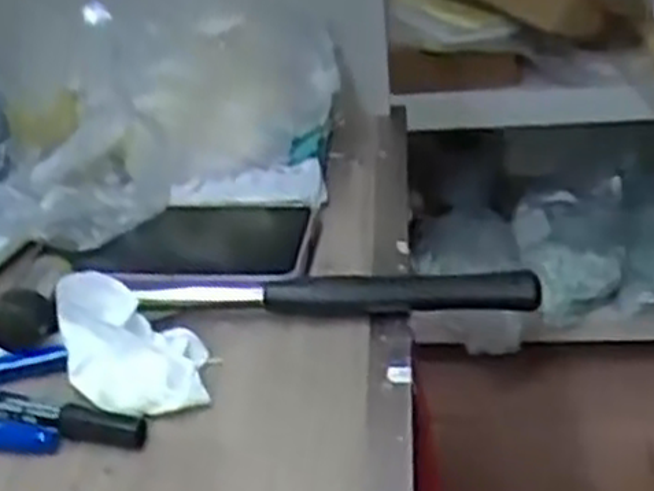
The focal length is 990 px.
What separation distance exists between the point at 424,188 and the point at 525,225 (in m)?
0.173

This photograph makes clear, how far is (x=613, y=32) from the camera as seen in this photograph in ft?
4.238

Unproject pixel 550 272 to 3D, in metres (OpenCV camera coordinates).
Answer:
(0.316, 0.038, 1.425)

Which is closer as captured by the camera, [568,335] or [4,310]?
[4,310]

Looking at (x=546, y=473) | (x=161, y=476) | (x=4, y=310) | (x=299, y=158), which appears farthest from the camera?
(x=546, y=473)

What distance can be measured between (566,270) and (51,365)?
3.500 ft

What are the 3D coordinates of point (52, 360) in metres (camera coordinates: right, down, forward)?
(-0.131, 0.055, 0.468)

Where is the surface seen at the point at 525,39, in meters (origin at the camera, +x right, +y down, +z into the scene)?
(0.257, -0.267, 1.294)

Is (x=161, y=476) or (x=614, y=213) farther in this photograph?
(x=614, y=213)

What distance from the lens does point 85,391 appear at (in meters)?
0.450

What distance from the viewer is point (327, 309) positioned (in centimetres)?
49.3

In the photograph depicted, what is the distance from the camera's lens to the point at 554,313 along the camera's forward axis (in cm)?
143.6

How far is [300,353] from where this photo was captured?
480 millimetres

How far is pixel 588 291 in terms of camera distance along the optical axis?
1431 millimetres

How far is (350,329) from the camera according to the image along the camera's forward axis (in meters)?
0.488

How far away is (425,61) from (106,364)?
91.4 cm

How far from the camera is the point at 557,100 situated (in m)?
1.358

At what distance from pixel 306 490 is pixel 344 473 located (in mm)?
18

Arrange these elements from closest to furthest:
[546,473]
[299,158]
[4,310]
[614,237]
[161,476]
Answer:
[161,476], [4,310], [299,158], [546,473], [614,237]

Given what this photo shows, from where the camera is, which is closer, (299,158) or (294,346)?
(294,346)

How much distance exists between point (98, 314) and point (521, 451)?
0.952 metres

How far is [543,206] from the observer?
4.944 feet

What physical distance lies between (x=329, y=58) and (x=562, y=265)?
0.867m
